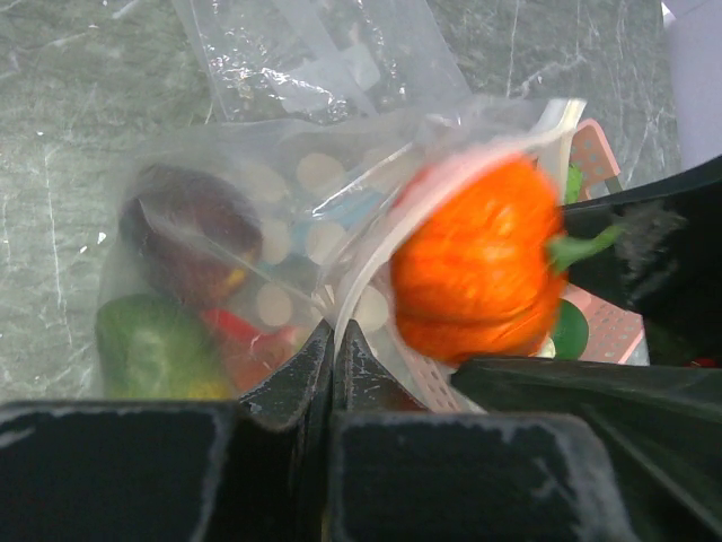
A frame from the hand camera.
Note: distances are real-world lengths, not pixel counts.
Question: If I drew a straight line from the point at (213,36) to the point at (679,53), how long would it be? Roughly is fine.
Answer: about 0.82 m

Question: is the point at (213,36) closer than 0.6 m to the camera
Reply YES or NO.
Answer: YES

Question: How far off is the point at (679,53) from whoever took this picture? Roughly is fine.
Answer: about 0.76 m

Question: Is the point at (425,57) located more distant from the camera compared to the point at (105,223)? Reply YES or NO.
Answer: YES

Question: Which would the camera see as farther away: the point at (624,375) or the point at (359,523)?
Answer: the point at (624,375)

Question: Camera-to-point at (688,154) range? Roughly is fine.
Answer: about 0.73 m

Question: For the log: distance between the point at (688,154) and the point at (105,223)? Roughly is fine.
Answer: about 0.86 m

